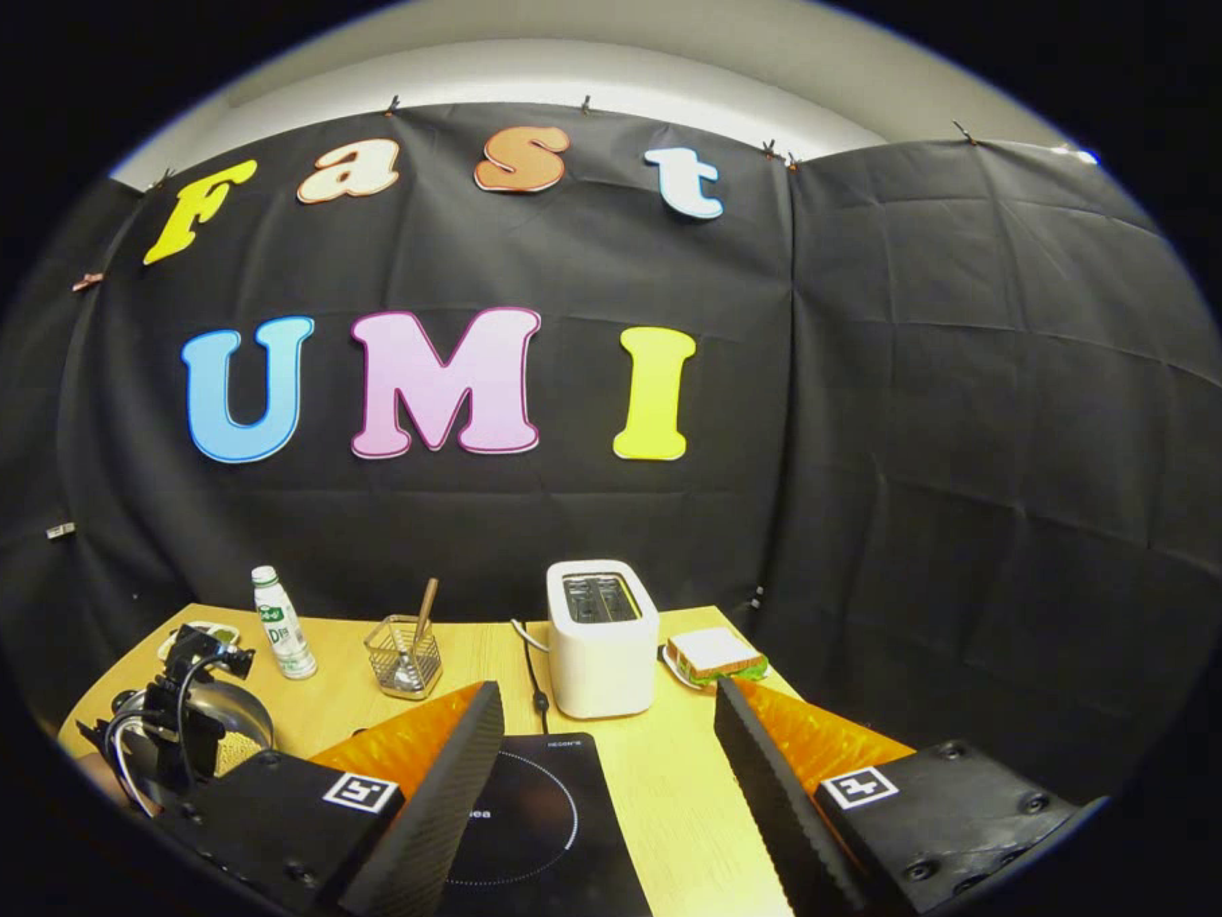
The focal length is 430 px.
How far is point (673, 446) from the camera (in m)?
0.941
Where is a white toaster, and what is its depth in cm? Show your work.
Pixel: (602, 641)
Edge pixels: (549, 640), (657, 637)
Span in pixels = √((657 − 549)² + (640 − 637)²) = 108 px
Physical span ≈ 12.3 cm
Distance = focal length × physical span ÷ span in pixels = 430 × 12.3 ÷ 108 = 49.0 cm
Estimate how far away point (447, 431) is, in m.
0.796
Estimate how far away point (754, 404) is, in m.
0.975
